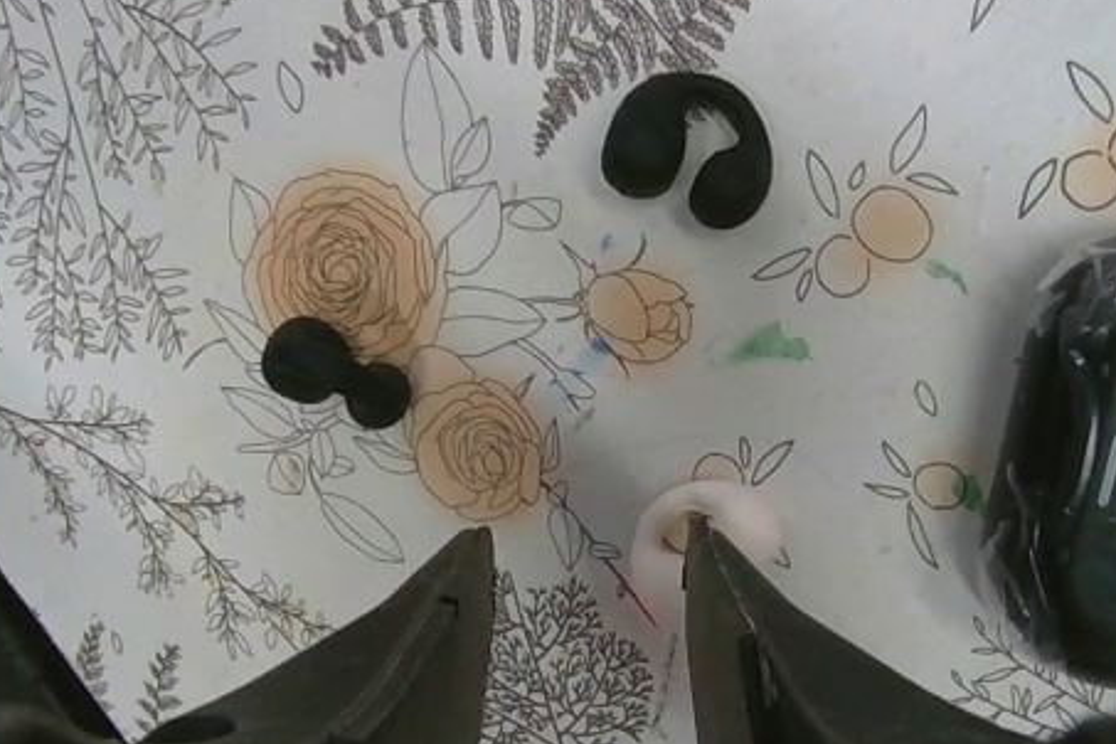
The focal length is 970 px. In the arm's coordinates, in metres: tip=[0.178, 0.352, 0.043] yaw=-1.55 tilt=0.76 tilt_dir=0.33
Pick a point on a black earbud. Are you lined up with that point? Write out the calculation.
Black earbud: at (649, 134)
Going straight down, the gripper lands at: (631, 512)
Gap right in the picture ≈ 0.005 m
Gap up in the picture ≈ 0.063 m
Picture right, in the arm's axes = (cos(yaw), sin(yaw)) = (cos(-1.55), sin(-1.55)) = (0.021, -1.000)
Picture up, in the arm's axes = (-sin(yaw), cos(yaw)) = (1.000, 0.021)
Move = gap right × picture right + gap up × picture up = 0.005 × (0.021, -1.000) + 0.063 × (1.000, 0.021) = (0.063, -0.004) m
Target = tip + move = (0.178, 0.352) + (0.063, -0.004) = (0.241, 0.348) m
Length of the move = √(0.063² + (-0.004)²) = 0.063 m
Lined up (within 0.02 m)? 0.063 ≥ 0.02, so no
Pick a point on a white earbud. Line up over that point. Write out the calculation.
White earbud: at (730, 503)
Going straight down, the gripper lands at: (631, 512)
Gap right in the picture ≈ 0.017 m
Gap up in the picture ≈ 0.003 m
Picture right, in the arm's axes = (cos(yaw), sin(yaw)) = (cos(-1.55), sin(-1.55)) = (0.021, -1.000)
Picture up, in the arm's axes = (-sin(yaw), cos(yaw)) = (1.000, 0.021)
Move = gap right × picture right + gap up × picture up = 0.017 × (0.021, -1.000) + 0.003 × (1.000, 0.021) = (0.003, -0.017) m
Target = tip + move = (0.178, 0.352) + (0.003, -0.017) = (0.181, 0.335) m
Length of the move = √(0.003² + (-0.017)²) = 0.017 m
Lined up to begin with (within 0.02 m)? 0.017 < 0.02, so yes
